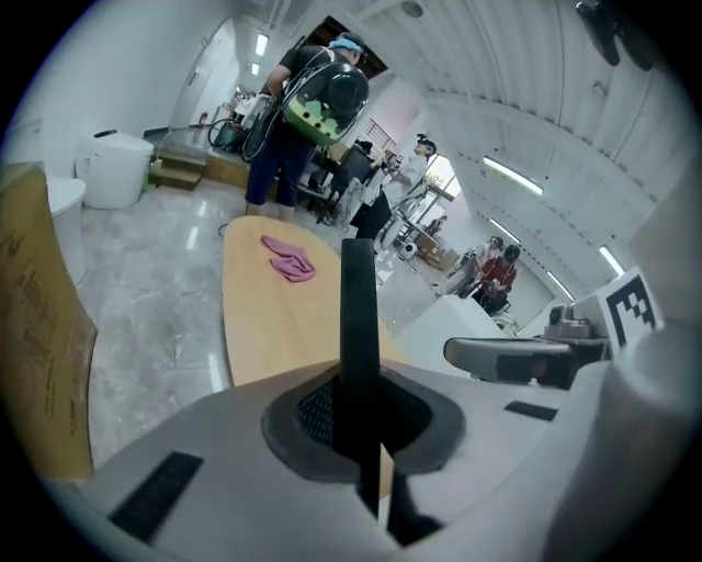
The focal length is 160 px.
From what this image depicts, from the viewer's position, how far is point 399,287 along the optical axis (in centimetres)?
229.6

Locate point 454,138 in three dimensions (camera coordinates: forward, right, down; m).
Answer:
(2.545, 2.118, -2.941)

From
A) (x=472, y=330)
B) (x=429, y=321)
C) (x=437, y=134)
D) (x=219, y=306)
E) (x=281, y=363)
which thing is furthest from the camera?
(x=437, y=134)

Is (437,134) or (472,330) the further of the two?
(437,134)

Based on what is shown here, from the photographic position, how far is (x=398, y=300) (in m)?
1.938

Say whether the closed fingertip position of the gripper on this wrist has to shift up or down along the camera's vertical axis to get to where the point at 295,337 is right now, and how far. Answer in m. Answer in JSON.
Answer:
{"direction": "down", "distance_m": 0.083}

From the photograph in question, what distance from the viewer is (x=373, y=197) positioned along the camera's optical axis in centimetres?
241.3

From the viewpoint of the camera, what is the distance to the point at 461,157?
3021 mm

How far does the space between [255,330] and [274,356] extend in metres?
0.068

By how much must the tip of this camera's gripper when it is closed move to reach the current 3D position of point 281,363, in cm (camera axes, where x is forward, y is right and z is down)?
(18.2, -15.2, 11.7)

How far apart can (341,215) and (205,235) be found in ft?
6.379

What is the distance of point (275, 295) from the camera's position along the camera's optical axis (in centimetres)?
40.9

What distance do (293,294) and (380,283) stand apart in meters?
1.623

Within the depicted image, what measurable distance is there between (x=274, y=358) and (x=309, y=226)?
197.2 centimetres

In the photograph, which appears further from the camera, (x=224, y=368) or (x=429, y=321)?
(x=429, y=321)

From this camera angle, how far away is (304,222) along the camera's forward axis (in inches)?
80.21

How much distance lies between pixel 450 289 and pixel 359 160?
2.824 metres

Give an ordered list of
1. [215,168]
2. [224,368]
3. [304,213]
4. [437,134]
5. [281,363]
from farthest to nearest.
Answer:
[437,134] → [304,213] → [215,168] → [224,368] → [281,363]

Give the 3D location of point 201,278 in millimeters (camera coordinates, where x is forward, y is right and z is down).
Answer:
(710, -826, 0)

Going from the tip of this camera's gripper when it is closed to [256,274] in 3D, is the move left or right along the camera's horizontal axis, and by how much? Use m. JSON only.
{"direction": "left", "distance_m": 0.277}

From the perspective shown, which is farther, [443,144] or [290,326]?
[443,144]

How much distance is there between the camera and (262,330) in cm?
31.8

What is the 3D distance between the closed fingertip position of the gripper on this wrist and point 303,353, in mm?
279

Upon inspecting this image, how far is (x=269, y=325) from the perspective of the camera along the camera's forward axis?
33.7 cm

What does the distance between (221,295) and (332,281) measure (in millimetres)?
630

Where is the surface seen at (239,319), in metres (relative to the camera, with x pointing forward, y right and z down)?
(0.302, -0.240, 0.088)

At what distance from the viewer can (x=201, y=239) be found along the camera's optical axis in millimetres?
869
